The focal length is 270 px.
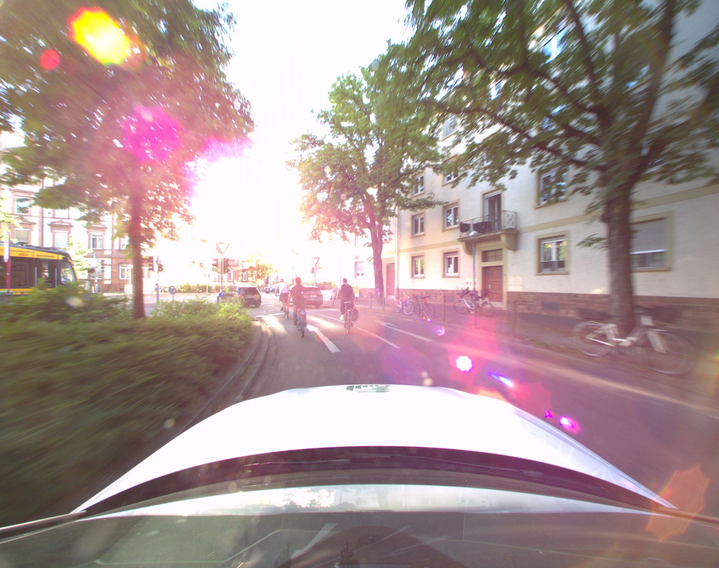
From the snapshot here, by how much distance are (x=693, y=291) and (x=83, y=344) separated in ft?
45.2

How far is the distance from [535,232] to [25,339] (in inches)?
611

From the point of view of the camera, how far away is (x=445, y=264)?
1790 cm

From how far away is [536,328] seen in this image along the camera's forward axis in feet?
27.7

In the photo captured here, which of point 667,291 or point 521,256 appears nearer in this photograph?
point 667,291

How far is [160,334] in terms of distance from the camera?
3962 millimetres

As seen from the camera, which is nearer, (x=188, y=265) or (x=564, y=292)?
(x=564, y=292)

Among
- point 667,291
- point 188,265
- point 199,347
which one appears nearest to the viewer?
point 199,347

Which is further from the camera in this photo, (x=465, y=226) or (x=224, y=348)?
(x=465, y=226)

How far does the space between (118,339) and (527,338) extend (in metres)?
8.52

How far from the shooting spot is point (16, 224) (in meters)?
29.2

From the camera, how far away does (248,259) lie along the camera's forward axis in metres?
50.4

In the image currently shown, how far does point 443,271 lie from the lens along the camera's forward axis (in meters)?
17.8

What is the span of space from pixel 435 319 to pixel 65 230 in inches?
1797

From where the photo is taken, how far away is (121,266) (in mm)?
34439

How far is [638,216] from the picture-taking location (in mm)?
8860

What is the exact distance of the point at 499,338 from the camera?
7384 millimetres

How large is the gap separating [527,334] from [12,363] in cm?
965

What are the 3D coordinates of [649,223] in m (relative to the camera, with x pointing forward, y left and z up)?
(8.74, -9.25, 1.88)

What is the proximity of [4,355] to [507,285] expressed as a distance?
51.5 feet

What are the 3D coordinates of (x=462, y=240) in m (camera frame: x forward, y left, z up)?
(15.28, -5.56, 2.38)

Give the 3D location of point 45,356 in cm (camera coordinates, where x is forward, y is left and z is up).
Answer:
(278, 330, -76)

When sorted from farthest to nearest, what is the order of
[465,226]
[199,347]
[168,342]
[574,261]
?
[465,226] → [574,261] → [199,347] → [168,342]
